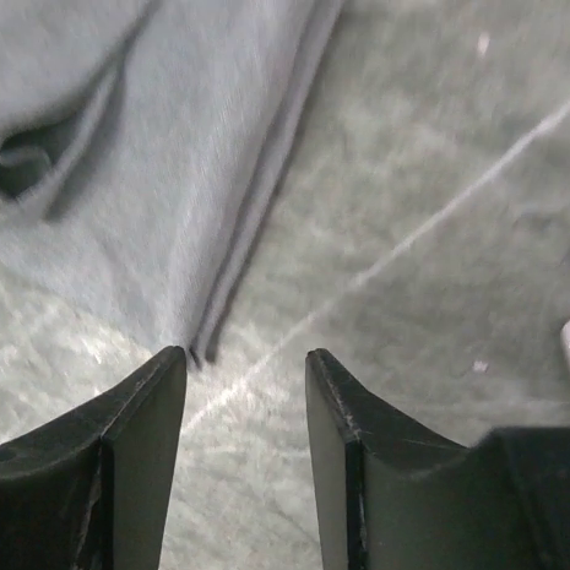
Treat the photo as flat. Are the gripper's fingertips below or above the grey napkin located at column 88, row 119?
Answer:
below
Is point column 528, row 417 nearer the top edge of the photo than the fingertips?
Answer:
no
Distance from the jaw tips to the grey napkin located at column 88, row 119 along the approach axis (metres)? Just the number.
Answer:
0.102
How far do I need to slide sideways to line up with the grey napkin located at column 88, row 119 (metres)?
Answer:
left by 0.064
